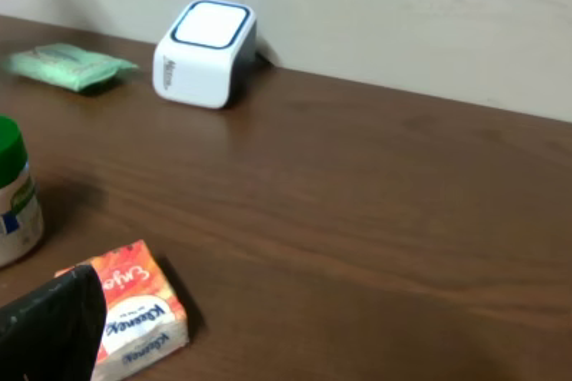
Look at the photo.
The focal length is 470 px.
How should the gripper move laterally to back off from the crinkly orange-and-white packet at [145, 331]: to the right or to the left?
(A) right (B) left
A
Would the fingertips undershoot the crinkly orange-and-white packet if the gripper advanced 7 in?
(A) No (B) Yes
A
